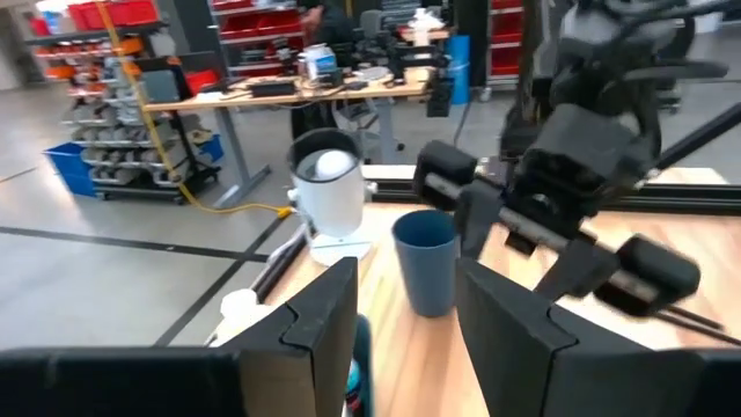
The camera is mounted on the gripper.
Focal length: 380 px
### Is the dark blue cup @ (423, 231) located at the right of the gripper, in this picture? Return JSON.
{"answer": true}

### Would moving the gripper 20 centimetres in its pointing direction leave it still before the dark blue cup? Return JSON.
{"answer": true}

